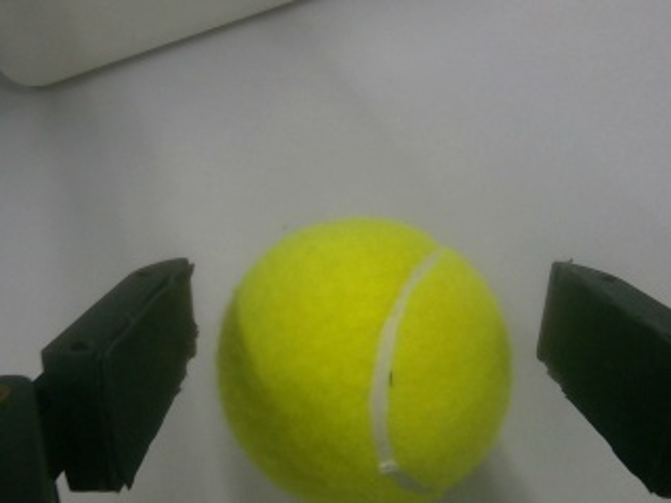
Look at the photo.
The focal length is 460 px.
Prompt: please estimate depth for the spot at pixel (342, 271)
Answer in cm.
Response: 8.5

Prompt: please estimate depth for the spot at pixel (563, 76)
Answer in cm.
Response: 21.2

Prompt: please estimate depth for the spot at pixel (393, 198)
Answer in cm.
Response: 17.9

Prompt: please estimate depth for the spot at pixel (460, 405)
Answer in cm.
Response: 8.2

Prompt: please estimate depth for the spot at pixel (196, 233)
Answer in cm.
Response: 17.4

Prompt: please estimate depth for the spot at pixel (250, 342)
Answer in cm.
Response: 8.7

